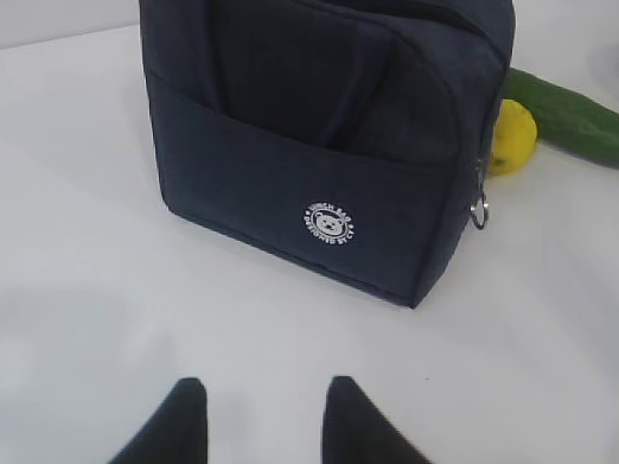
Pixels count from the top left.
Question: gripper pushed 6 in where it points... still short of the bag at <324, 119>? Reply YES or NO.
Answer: YES

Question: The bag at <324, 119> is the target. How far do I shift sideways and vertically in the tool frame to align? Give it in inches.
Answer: right by 1.4 in; up by 1.3 in

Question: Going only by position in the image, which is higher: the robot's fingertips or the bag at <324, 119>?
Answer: the bag at <324, 119>

